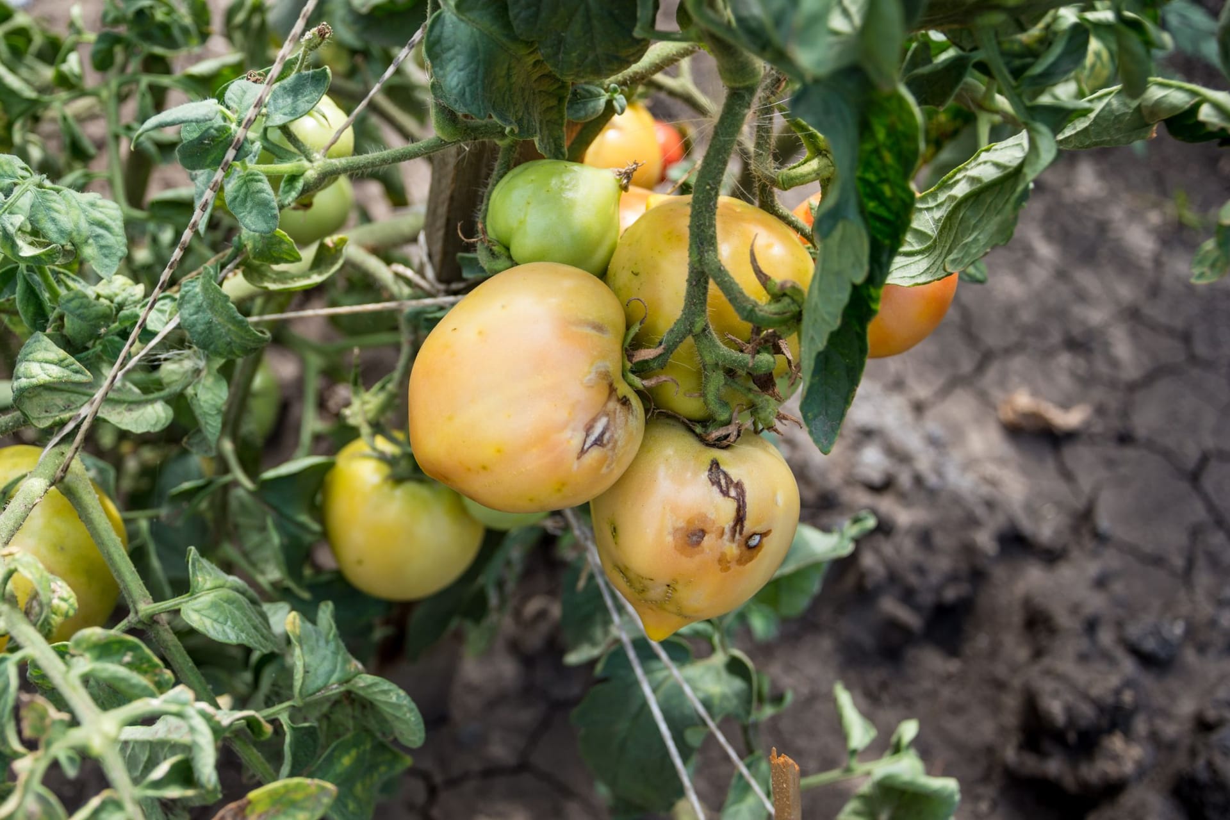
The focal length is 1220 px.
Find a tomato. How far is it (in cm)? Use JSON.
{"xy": [525, 393], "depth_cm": 37.2}
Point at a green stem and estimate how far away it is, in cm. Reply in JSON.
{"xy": [140, 596], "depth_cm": 41.4}
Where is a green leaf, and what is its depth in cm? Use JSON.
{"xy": [867, 247], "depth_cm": 32.1}
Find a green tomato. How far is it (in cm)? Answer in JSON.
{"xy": [556, 214], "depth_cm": 40.6}
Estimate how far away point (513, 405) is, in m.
0.371
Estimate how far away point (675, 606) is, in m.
0.406
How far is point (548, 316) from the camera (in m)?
0.376
